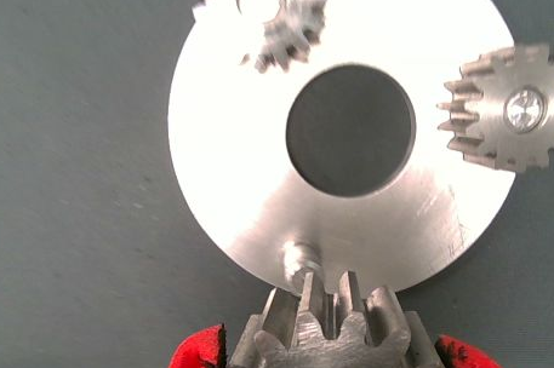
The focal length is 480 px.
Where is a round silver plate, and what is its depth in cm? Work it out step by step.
Position in the image: (409, 16)
Edge pixels: (169, 117), (446, 115)
Apparent size = √((446 − 169)² + (117 − 115)²) = 277 px
Physical size ≈ 10.8 cm
Depth = focal length × physical size / apparent size = 480 × 10.8 / 277 = 18.7 cm
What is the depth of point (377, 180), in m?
0.196
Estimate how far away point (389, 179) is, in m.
0.195
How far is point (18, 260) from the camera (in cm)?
20.0
